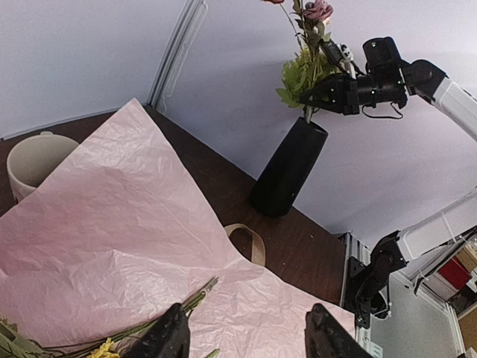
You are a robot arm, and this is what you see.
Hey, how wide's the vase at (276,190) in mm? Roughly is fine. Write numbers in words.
eighty-four millimetres
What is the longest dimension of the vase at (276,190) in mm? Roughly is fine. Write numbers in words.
two hundred eighteen millimetres
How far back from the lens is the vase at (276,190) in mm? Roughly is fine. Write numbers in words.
five hundred fifteen millimetres
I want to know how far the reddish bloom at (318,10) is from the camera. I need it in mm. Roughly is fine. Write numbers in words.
three hundred thirty-five millimetres
